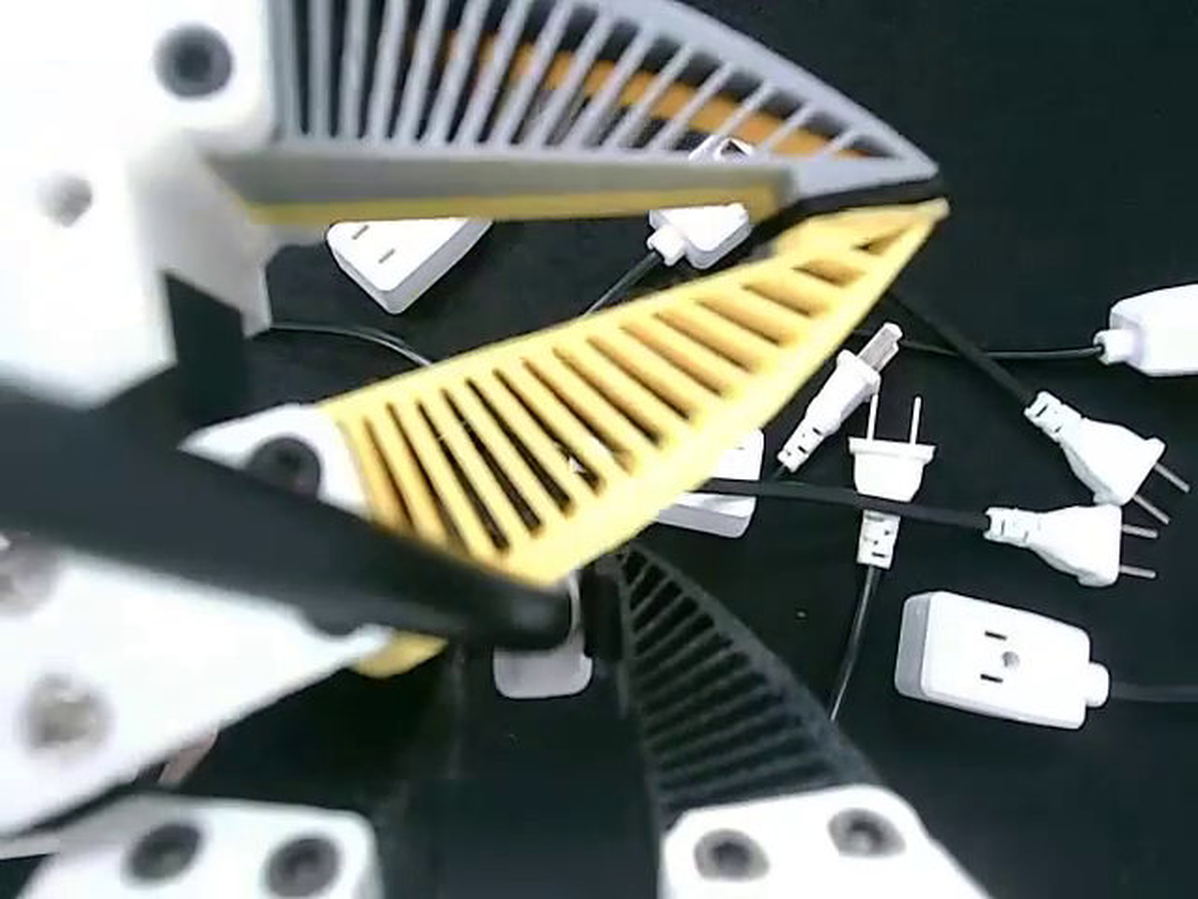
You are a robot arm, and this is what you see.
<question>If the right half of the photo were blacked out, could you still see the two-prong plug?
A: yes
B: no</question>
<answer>B</answer>
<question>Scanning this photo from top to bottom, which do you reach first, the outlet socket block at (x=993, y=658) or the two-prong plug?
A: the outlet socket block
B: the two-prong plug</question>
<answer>B</answer>
